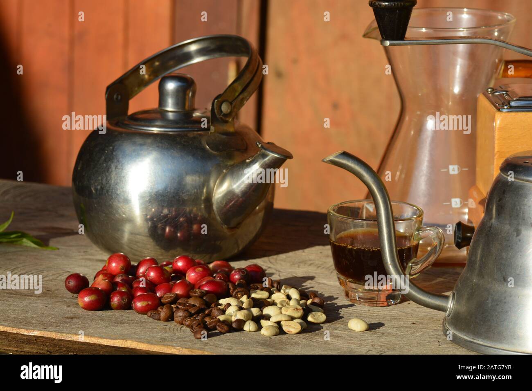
Operator: Looking at the glass coffee cup, how wide is it, in m? Reply in plain English.
Robot: 0.075 meters wide.
Operator: distance from camera to the glass coffee cup, in m? Reply in plain English.
Robot: That's 0.701 meters.
Operator: Edge to edge, how wide is the stainless steel kettle at (x=177, y=162), in m? Reply in plain English.
Robot: It measures about 0.184 meters.
Operator: Give me a length estimate for the glass carafe. [m] Reply in plain English.
Robot: Around 0.183 meters long.
Operator: What would the pile of coffee beans measure tip to tip, in m? Reply in plain English.
Robot: 0.178 meters, roughly.
